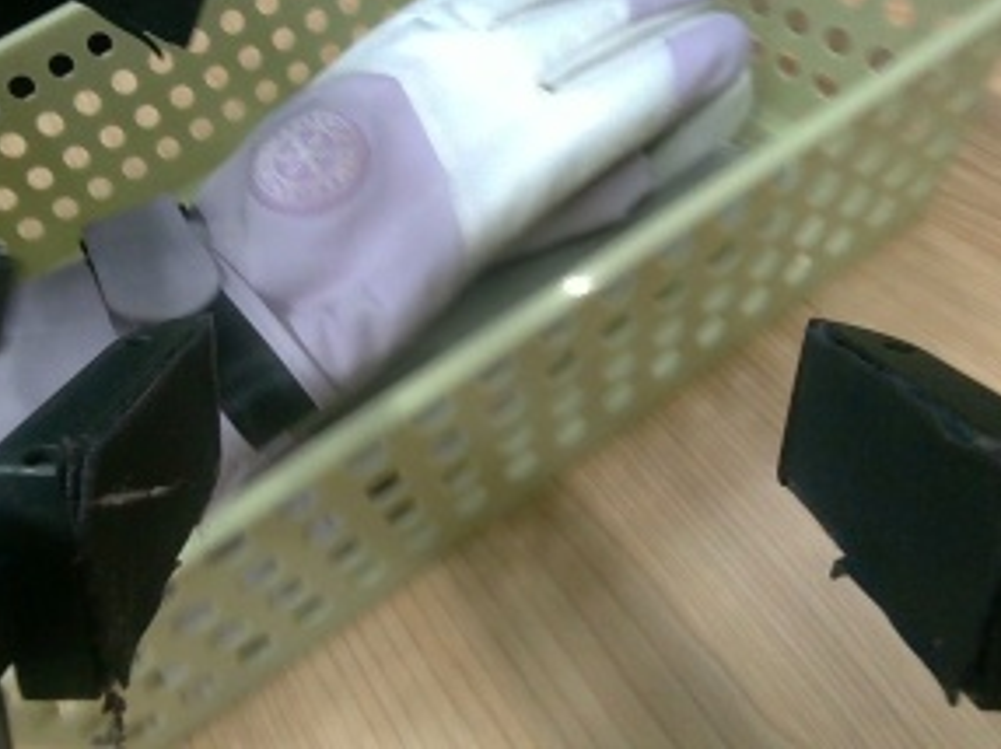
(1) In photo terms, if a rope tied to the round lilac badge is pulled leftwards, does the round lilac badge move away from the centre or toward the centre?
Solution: away from the centre
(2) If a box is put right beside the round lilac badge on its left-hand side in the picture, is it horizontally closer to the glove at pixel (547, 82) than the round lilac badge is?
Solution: no
